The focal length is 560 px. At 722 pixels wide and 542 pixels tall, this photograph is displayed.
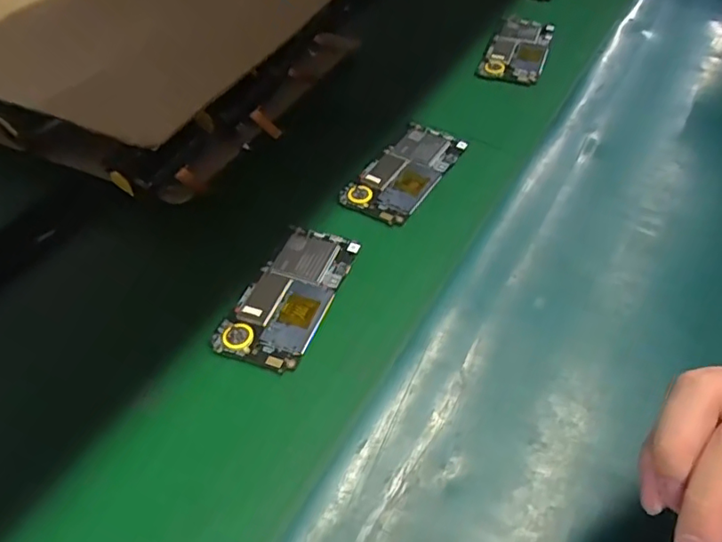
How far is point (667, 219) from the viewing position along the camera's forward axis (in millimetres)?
447

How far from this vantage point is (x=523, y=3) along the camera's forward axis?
2.386 ft

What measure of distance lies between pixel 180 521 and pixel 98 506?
0.048 metres

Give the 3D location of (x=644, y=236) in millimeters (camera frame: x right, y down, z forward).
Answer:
(228, -27, 437)

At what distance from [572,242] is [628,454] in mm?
175

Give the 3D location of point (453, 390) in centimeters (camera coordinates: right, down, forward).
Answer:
(6.0, 7.6, 35.1)

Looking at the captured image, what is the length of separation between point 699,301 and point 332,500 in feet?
0.983

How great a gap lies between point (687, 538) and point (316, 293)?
28.3 cm

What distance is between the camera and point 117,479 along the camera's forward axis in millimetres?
344

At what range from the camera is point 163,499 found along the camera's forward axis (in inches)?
13.33

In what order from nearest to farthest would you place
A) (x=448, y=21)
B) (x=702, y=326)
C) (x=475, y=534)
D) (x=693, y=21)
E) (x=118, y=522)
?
(x=475, y=534)
(x=118, y=522)
(x=702, y=326)
(x=693, y=21)
(x=448, y=21)

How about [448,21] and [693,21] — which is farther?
[448,21]

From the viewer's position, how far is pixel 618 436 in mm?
329

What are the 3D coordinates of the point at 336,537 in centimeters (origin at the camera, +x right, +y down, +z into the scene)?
(-1.2, 14.3, 29.5)

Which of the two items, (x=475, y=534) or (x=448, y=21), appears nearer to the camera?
(x=475, y=534)

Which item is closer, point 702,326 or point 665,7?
point 702,326

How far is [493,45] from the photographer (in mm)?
635

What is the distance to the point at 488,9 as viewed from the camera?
111.6 cm

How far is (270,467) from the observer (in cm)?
34.9

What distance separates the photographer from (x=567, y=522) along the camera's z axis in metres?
0.298

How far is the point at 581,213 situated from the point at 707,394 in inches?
10.30

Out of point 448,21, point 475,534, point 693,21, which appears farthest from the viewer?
point 448,21

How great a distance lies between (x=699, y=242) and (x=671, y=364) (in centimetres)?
12.8
